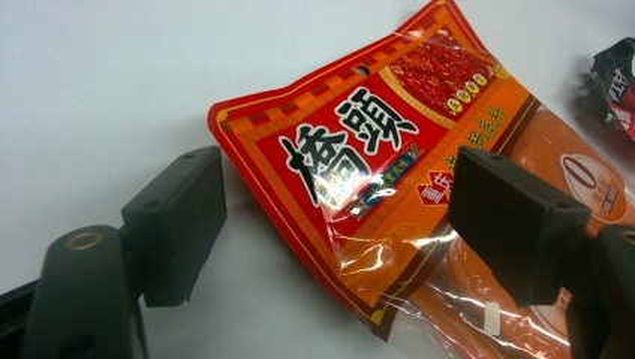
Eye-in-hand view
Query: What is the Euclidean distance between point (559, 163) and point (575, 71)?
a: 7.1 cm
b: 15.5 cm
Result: b
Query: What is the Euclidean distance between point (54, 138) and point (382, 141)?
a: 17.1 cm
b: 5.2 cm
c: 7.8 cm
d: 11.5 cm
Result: d
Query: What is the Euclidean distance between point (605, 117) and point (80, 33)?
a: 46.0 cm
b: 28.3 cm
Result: b
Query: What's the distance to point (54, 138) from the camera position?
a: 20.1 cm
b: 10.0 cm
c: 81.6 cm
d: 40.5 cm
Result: b
